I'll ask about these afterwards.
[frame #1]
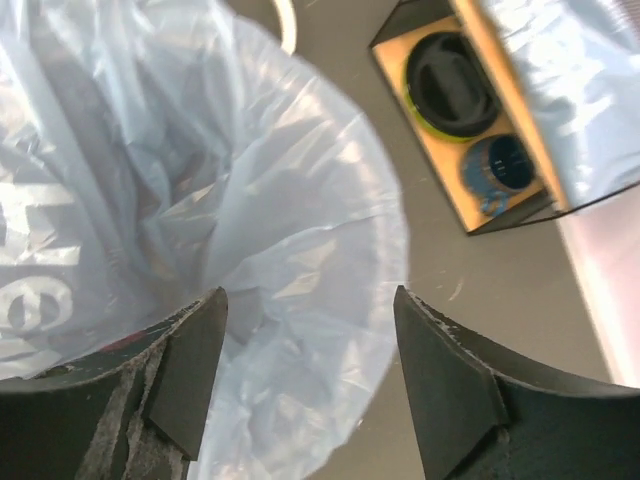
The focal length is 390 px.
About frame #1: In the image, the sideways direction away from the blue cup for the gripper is left.
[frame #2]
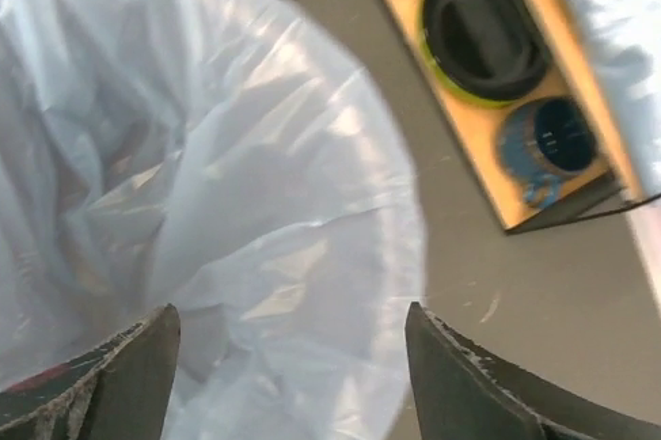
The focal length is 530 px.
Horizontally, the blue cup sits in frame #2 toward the right.
